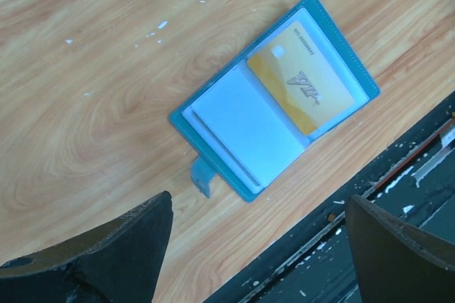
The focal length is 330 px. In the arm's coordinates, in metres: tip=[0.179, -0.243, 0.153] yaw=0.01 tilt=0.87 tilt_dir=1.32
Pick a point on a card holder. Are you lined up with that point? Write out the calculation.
Card holder: at (250, 121)
Where the gripper would land if lowered vertically: (210, 172)
Error right in the picture: about 0.031 m
Error up in the picture: about 0.044 m
Picture right, in the arm's axes = (cos(yaw), sin(yaw)) = (cos(0.01), sin(0.01)) = (1.000, 0.010)
Picture up, in the arm's axes = (-sin(yaw), cos(yaw)) = (-0.010, 1.000)
Move = error right * picture right + error up * picture up = 0.031 * (1.000, 0.010) + 0.044 * (-0.010, 1.000) = (0.031, 0.044) m
Target = tip + move = (0.179, -0.243) + (0.031, 0.044) = (0.210, -0.199) m
Distance to move = sqrt(0.031^2 + 0.044^2) = 0.054 m
Lined up (within 0.02 m)? 0.054 >= 0.02, so no
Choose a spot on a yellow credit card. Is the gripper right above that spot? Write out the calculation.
Yellow credit card: at (290, 67)
Where the gripper would land if lowered vertically: (210, 172)
Error right in the picture: about 0.063 m
Error up in the picture: about 0.089 m
Picture right, in the arm's axes = (cos(yaw), sin(yaw)) = (cos(0.01), sin(0.01)) = (1.000, 0.010)
Picture up, in the arm's axes = (-sin(yaw), cos(yaw)) = (-0.010, 1.000)
Move = error right * picture right + error up * picture up = 0.063 * (1.000, 0.010) + 0.089 * (-0.010, 1.000) = (0.062, 0.090) m
Target = tip + move = (0.179, -0.243) + (0.062, 0.090) = (0.241, -0.153) m
Distance to move = sqrt(0.062^2 + 0.090^2) = 0.109 m
Lined up (within 0.02 m)? 0.109 >= 0.02, so no
